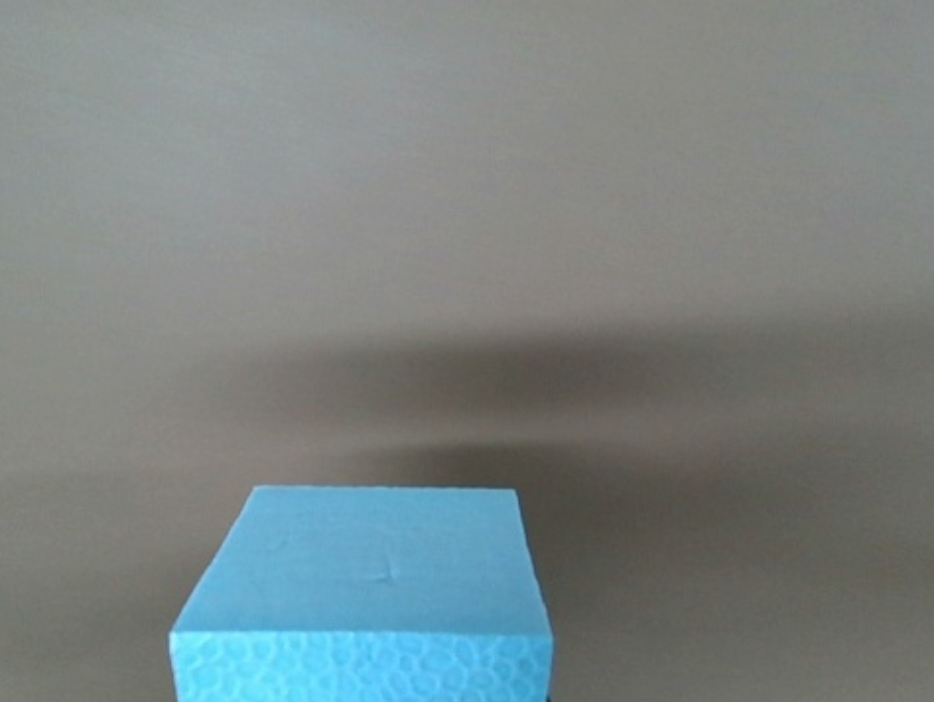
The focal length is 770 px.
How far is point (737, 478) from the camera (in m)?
0.306
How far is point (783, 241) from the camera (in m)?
0.280
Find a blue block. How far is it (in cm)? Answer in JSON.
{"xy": [361, 641], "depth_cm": 12.1}
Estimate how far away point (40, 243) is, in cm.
27.1
